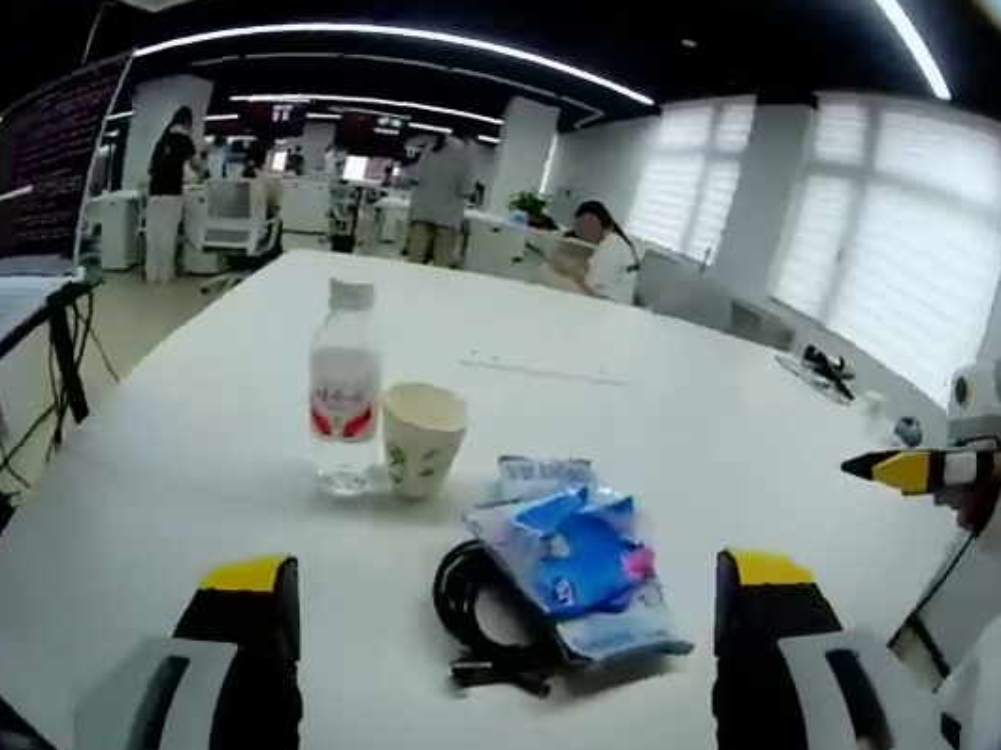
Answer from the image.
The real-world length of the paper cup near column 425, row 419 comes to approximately 3.9 inches.
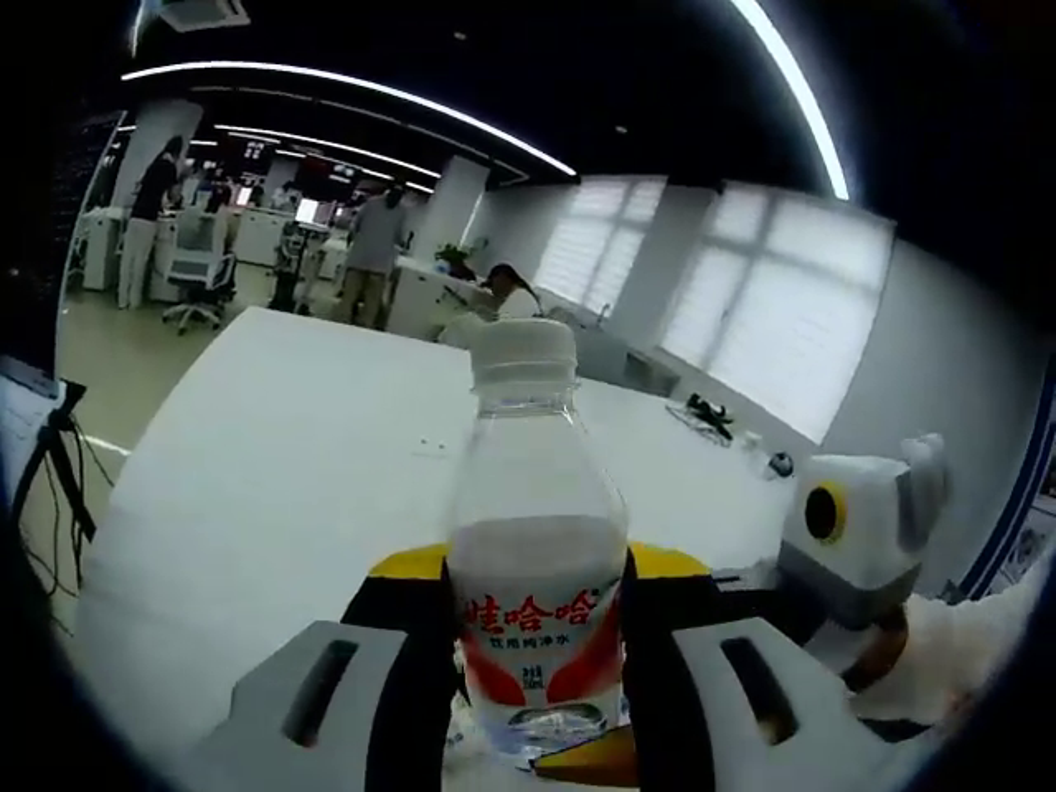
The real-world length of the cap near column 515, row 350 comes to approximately 1.1 inches.
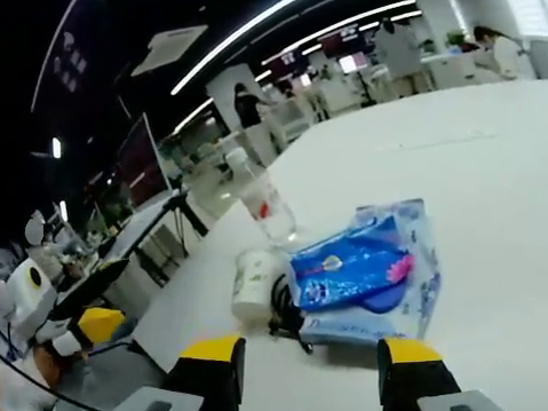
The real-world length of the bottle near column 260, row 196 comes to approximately 7.0 inches.
